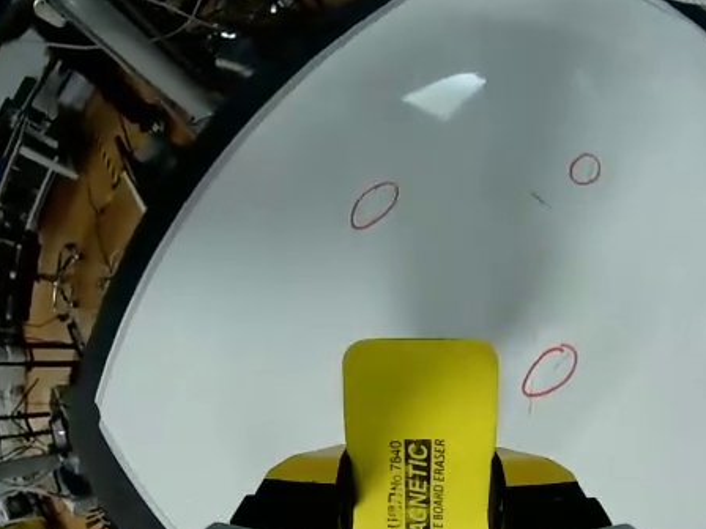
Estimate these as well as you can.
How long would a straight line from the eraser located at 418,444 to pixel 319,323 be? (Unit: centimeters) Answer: They're about 14.2 cm apart.
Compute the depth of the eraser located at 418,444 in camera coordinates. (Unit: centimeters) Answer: 8.2 cm.
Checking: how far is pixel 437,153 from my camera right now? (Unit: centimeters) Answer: It's roughly 21.9 cm from the lens.
